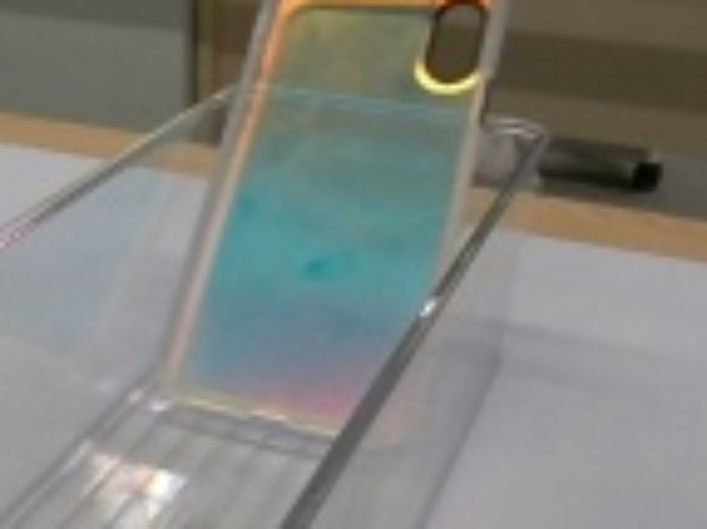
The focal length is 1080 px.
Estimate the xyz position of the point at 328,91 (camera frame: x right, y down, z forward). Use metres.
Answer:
(-0.009, -0.052, 0.333)

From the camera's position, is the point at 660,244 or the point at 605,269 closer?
the point at 605,269

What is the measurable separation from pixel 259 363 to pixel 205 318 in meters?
0.02

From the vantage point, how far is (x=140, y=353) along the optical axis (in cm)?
31.4

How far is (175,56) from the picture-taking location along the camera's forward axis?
1.58 meters

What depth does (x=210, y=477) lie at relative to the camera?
27.5 centimetres

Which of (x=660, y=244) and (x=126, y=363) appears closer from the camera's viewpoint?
(x=126, y=363)

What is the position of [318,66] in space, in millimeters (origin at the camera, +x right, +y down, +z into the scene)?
(-12, -60, 335)

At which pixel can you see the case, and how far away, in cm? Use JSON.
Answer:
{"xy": [333, 205], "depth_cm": 32.0}

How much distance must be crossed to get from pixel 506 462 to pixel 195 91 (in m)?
1.39

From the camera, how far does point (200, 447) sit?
28.6 centimetres

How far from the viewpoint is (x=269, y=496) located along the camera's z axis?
0.27m

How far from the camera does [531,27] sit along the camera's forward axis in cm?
145.5

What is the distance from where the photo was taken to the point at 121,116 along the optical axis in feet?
5.42

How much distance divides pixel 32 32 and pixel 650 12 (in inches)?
34.61

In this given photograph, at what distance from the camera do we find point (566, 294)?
15.44 inches

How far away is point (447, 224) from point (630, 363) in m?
0.08

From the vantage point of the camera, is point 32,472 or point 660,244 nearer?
point 32,472
